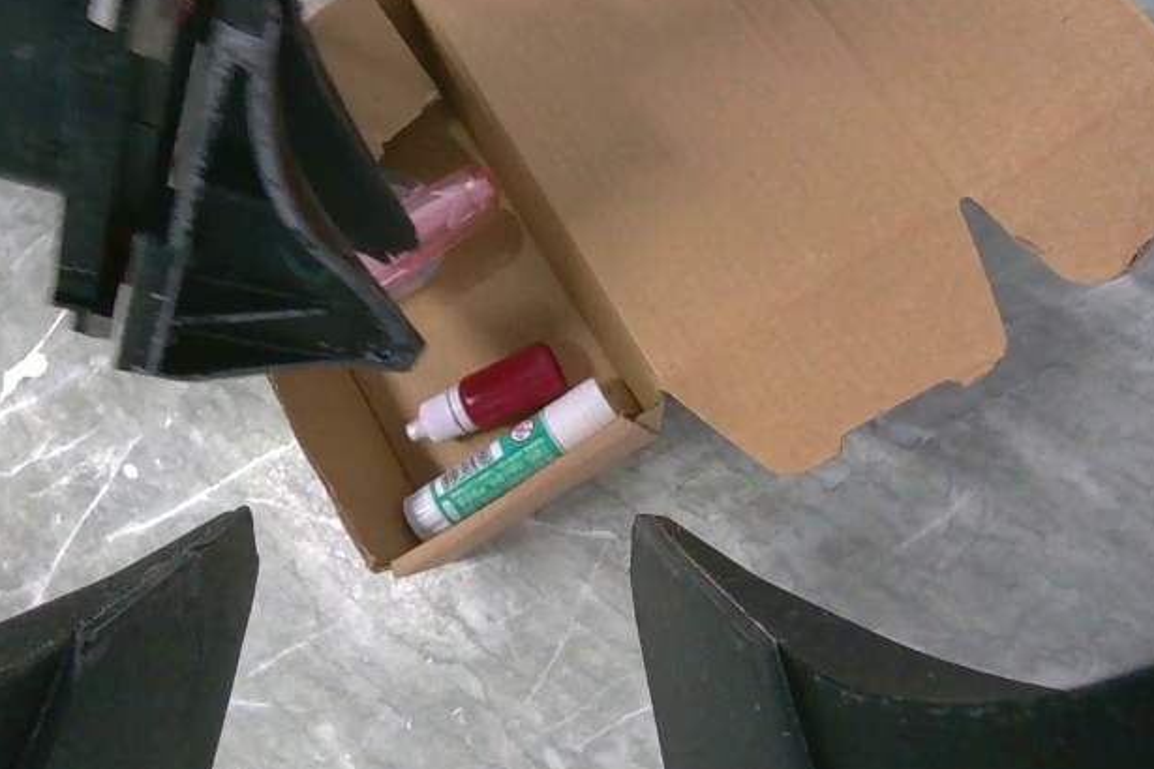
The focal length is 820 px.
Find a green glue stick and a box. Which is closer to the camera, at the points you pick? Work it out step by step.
Green glue stick: at (468, 488), depth ~ 28.2 cm
Box: at (744, 137), depth ~ 22.6 cm
Compare the depths: 22.6 < 28.2
Answer: box
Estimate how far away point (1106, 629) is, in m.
0.234
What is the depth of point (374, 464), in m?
0.303
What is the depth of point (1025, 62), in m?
0.198
